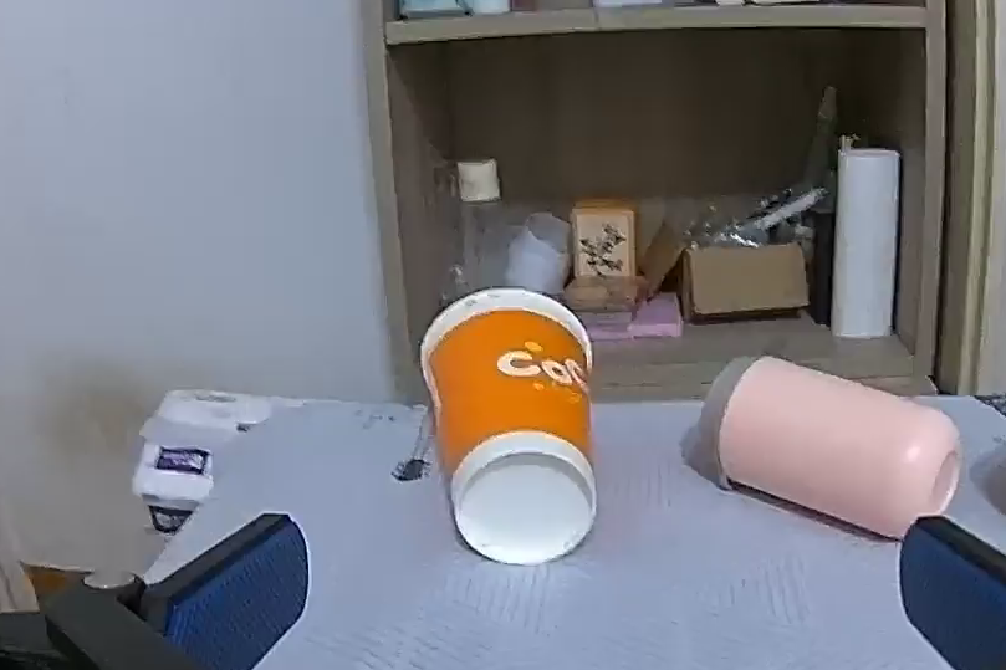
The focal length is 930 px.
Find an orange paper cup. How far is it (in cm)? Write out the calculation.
Pixel: (509, 362)
Edge pixels: (437, 441), (590, 411)
Size in pixels = √((590 − 437)² + (441 − 411)²) = 156 px
Actual size ≈ 7.0 cm
Depth = focal length × actual size / size in pixels = 930 × 7.0 / 156 = 41.7 cm
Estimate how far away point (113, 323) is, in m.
1.22
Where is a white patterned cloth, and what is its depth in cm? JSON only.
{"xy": [716, 630], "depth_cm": 34.3}
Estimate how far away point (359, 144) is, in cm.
113.0
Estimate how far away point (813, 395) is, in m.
0.41
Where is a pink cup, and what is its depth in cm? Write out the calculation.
Pixel: (833, 445)
Edge pixels: (809, 508), (852, 381)
Size in pixels = √((852 − 809)² + (508 − 381)²) = 134 px
Actual size ≈ 6.1 cm
Depth = focal length × actual size / size in pixels = 930 × 6.1 / 134 = 42.3 cm
